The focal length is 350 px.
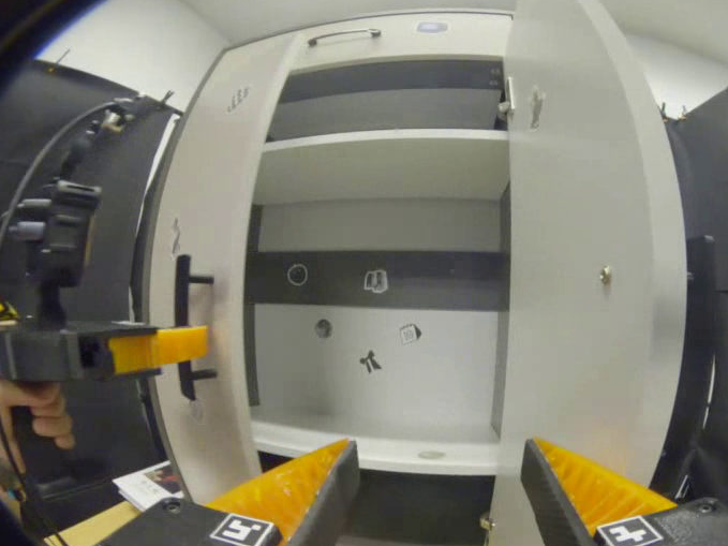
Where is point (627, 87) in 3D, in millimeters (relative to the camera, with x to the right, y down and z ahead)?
(93, -88, 85)

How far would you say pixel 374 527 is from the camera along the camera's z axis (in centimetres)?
46.2

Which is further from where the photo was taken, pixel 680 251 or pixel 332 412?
pixel 332 412

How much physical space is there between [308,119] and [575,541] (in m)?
0.705

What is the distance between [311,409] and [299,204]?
1.562ft

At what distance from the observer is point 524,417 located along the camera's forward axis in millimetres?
228

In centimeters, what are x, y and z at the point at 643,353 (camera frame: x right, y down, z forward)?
(8.7, 2.7, 7.9)

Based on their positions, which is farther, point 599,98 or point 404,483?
point 404,483

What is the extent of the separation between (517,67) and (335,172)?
0.315 metres

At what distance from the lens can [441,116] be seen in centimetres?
55.4

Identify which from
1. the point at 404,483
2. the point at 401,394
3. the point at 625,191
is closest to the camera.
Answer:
the point at 625,191

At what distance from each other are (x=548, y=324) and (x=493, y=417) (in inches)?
17.23

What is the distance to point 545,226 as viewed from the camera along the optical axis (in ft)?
0.691

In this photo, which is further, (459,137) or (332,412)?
(332,412)

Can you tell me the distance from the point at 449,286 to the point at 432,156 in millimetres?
279

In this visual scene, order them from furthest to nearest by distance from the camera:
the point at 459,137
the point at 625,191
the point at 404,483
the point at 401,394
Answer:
the point at 401,394
the point at 404,483
the point at 459,137
the point at 625,191

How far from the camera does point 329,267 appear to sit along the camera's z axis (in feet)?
2.197

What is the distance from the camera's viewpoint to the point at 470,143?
37.8 cm

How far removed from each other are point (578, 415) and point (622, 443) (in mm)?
48

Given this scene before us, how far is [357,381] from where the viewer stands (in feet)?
2.093

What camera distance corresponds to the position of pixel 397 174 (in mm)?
513

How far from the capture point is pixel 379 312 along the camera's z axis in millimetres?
637

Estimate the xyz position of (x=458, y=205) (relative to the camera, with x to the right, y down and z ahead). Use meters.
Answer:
(0.169, -0.145, 0.609)
